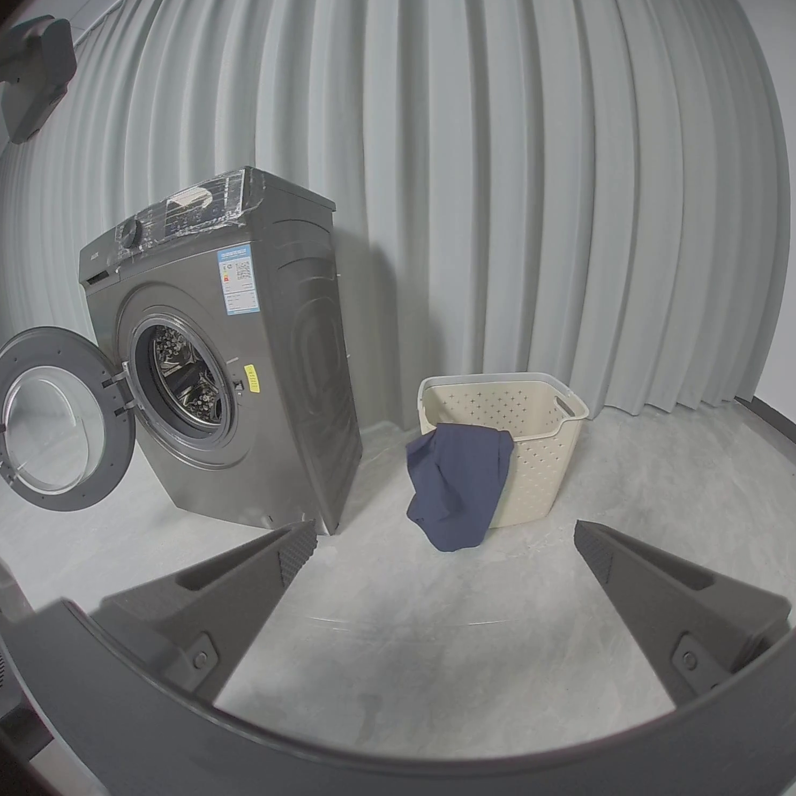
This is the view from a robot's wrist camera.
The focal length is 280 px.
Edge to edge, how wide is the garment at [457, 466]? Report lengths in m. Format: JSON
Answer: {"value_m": 0.182}
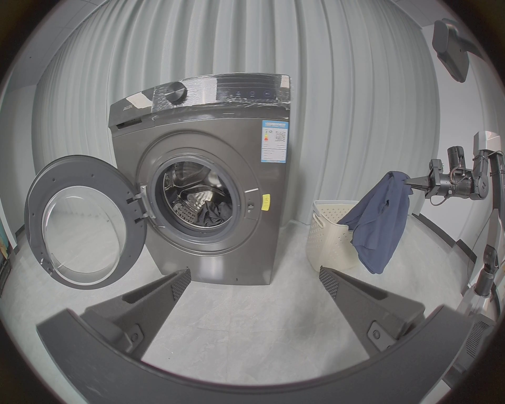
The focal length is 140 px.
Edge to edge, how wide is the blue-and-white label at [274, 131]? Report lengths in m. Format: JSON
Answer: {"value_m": 0.067}
